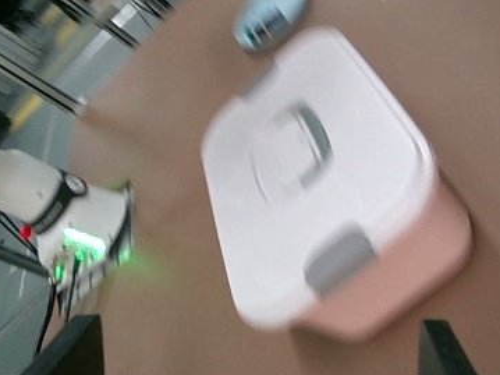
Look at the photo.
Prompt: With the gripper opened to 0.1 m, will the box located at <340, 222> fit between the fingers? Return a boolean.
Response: false

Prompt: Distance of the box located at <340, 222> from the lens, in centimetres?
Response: 47.2 cm

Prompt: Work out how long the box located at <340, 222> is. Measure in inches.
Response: 12.9 in

